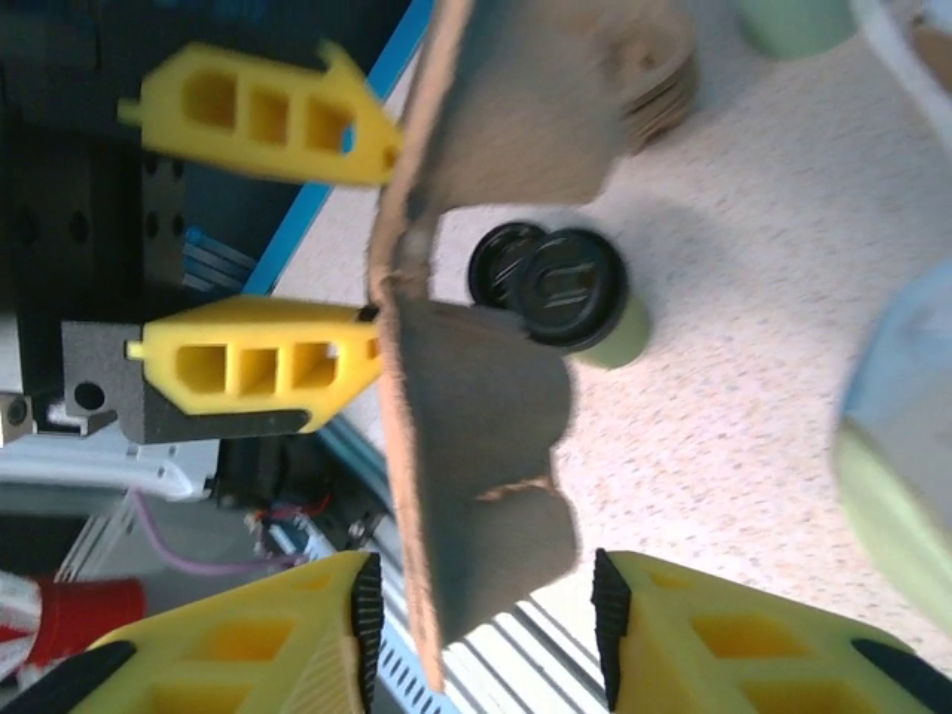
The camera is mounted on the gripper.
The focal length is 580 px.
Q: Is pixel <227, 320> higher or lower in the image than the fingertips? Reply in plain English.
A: Pixel <227, 320> is higher in the image.
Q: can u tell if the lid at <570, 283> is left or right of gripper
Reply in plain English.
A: Horizontally, the lid at <570, 283> is offset from the gripper to the right.
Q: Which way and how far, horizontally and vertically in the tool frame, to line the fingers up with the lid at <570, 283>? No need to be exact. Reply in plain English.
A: In the end effector's frame, pointing the fingers straight at the lid at <570, 283> calls for a shift of 2 in to the right and 2 in down.
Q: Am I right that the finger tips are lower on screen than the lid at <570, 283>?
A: Yes.
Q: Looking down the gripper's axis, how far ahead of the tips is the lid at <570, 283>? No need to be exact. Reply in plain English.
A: The lid at <570, 283> lies ahead of the gripper tips, along the gripper axis, by 12 in.
